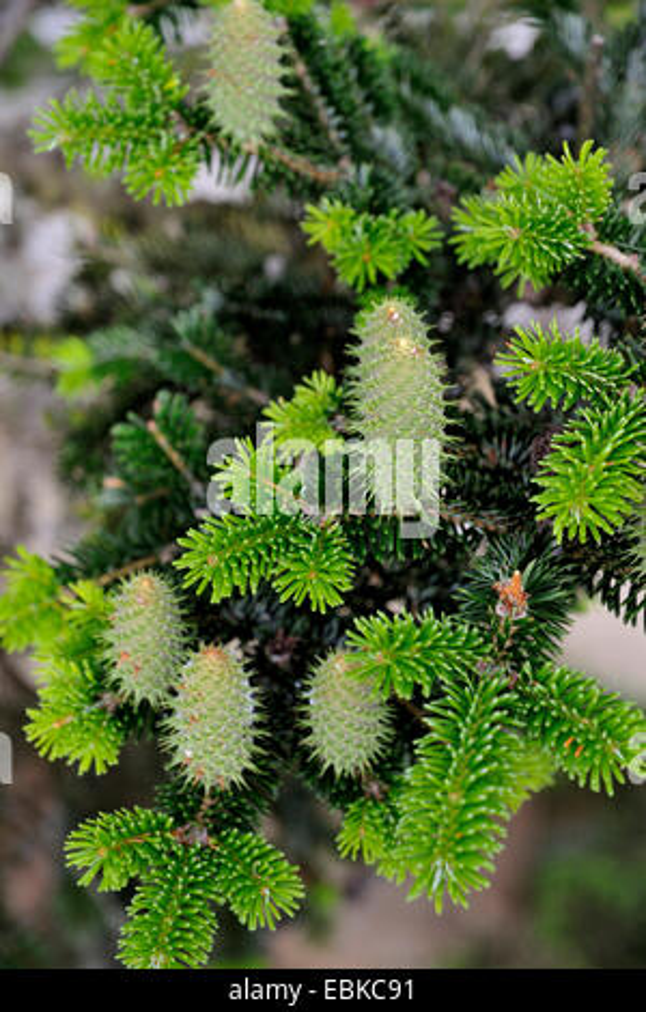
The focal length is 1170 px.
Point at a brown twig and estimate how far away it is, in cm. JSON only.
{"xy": [138, 565], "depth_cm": 64.0}
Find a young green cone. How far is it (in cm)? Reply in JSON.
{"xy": [145, 638], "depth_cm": 53.8}
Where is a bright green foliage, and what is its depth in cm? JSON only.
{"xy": [181, 881], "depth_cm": 51.3}
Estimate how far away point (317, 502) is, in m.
0.54
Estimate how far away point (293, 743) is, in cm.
58.1
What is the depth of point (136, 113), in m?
0.59
